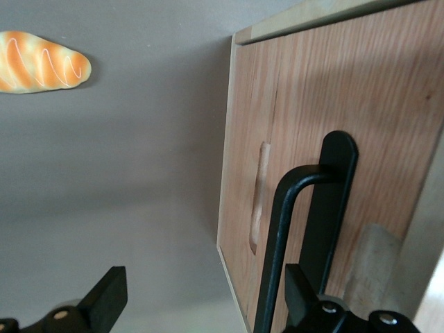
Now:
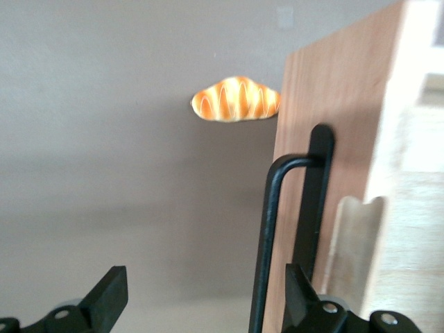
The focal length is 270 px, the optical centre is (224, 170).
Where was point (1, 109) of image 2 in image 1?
out of view
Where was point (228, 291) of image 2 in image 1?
[75, 288]
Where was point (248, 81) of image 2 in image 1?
[25, 38]
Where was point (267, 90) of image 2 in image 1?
[59, 51]
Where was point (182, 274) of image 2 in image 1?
[10, 275]
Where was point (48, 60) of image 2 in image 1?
out of view
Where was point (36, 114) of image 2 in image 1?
out of view
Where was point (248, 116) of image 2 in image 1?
[37, 86]
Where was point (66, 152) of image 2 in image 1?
out of view
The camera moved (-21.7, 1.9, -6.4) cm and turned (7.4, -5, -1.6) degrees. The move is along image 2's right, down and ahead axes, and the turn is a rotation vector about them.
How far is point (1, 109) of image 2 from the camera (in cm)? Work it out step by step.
In image 1: out of view, so can't triangulate
Depth by eye: about 37.1 cm
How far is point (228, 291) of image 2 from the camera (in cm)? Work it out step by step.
In image 1: (75, 288)
Lens distortion: small
Without the rotation = (75, 288) rotated by (-7.4, 5, 1.6) degrees = (92, 322)
Shift in x = 92 - 228 = -136 px
Pixels from centre = 92 - 224 = -132 px
Depth = (focal length * move right - pixels from centre * move ahead) / shift = (270 * (-21.7) - (-132) * (-6.4)) / (-136) = (-5859 - 844.8) / (-136) = -6703.8 / (-136) = 49.3 cm
